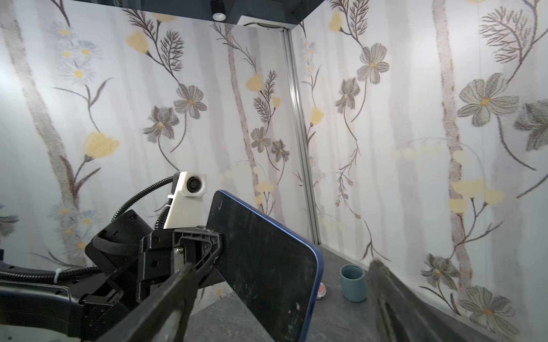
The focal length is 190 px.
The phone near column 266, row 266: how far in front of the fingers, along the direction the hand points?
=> Approx. 4.0 centimeters.
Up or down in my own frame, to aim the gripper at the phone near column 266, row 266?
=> Down.
